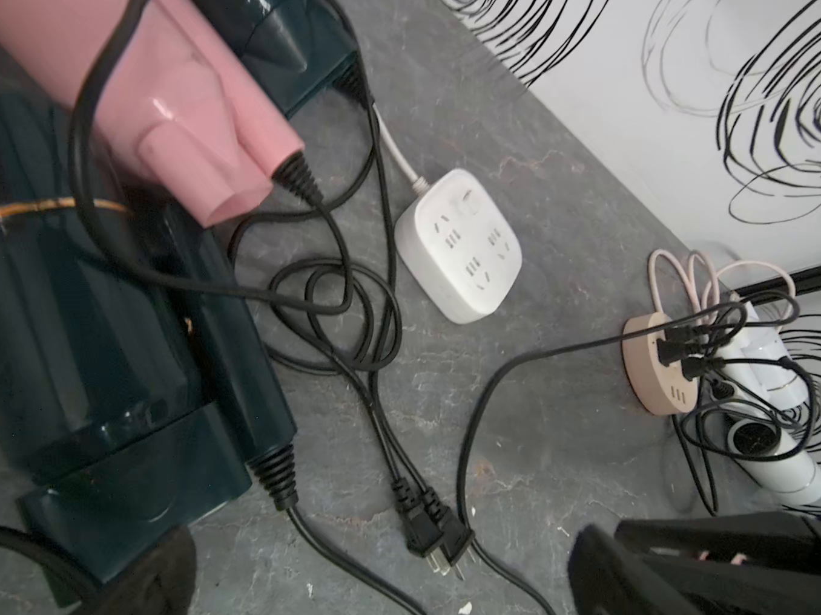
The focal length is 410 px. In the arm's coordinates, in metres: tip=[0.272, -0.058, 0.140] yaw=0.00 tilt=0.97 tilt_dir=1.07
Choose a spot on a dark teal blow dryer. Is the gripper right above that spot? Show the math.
Dark teal blow dryer: pixel (62, 330)
Going straight down, the gripper lands at: (227, 500)
Error right in the image ~ -0.074 m
Error up in the image ~ 0.055 m
Image right, in the arm's axes = (cos(yaw), sin(yaw)) = (cos(0.00), sin(0.00)) = (1.000, 0.000)
Image up, in the arm's axes = (-sin(yaw), cos(yaw)) = (0.000, 1.000)
Move = error right * image right + error up * image up = -0.074 * (1.000, 0.000) + 0.055 * (0.000, 1.000) = (-0.074, 0.055) m
Goal = tip + move = (0.272, -0.058) + (-0.074, 0.055) = (0.198, -0.003) m
Length of the move = sqrt((-0.074)**2 + 0.055**2) = 0.092 m
Lined up (within 0.02 m)? 0.092 >= 0.02, so no
